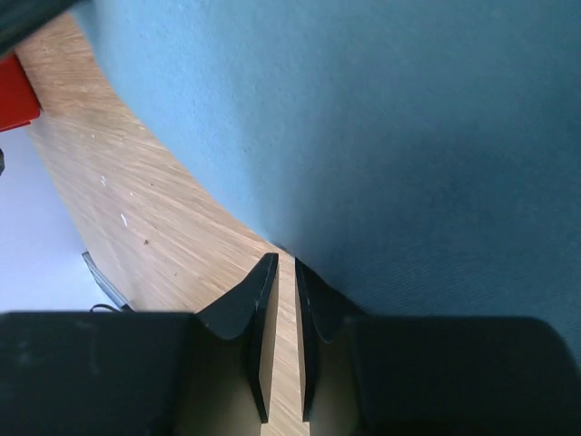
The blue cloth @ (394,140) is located 7.3 cm from the end effector's fingertips.
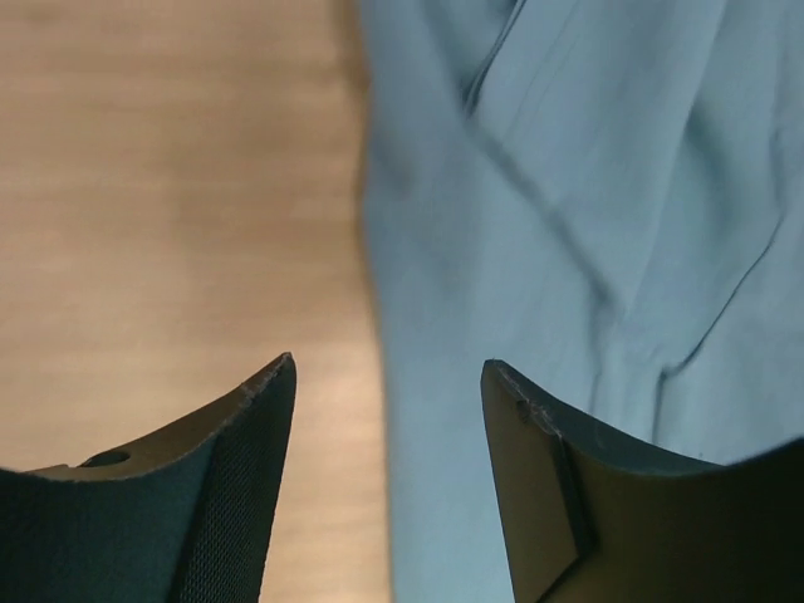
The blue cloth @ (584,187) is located 13.0 cm from the end effector's fingertips.
